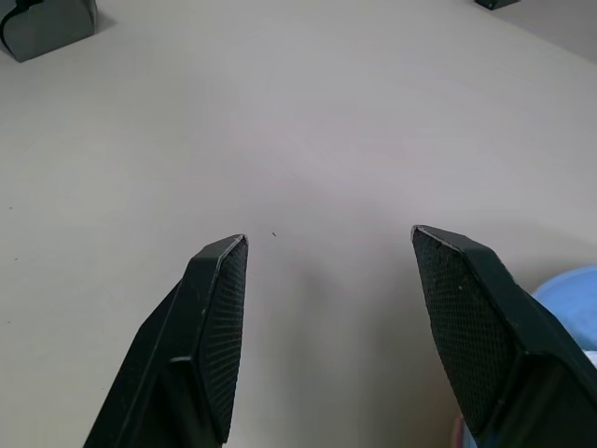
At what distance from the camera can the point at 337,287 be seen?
0.152 metres

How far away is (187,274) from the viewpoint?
0.072 meters

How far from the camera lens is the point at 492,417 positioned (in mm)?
63

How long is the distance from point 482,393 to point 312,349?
0.248ft

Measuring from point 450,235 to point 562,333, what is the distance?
0.032m

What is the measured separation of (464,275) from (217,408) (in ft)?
0.175

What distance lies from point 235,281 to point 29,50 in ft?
0.867

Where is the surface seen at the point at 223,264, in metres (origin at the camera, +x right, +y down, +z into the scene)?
(-0.014, 0.009, 0.076)

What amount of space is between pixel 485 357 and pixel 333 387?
0.243 feet

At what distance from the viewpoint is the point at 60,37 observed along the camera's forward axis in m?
0.255

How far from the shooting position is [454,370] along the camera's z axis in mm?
76

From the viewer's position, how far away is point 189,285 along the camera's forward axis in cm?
7.0

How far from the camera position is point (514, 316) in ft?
0.197

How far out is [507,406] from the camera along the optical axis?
61 millimetres

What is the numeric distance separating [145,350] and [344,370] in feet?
0.294

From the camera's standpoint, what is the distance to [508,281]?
6.6 cm

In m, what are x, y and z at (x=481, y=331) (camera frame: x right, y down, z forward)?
(0.034, 0.020, 0.065)

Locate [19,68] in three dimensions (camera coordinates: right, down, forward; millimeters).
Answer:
(-184, -104, 243)
